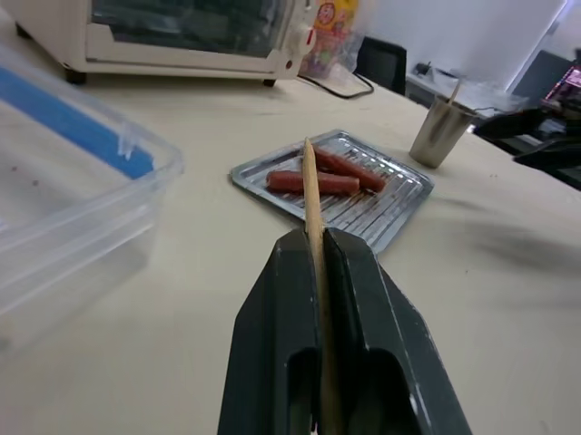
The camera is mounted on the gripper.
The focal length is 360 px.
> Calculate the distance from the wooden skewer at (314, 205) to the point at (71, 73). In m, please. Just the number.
0.359
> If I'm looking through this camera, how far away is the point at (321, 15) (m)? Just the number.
0.641
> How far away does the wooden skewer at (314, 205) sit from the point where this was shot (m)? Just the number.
0.110
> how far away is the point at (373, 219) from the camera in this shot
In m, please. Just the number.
0.325
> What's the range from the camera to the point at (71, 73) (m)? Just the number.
0.350
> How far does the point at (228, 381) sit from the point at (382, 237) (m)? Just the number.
0.260
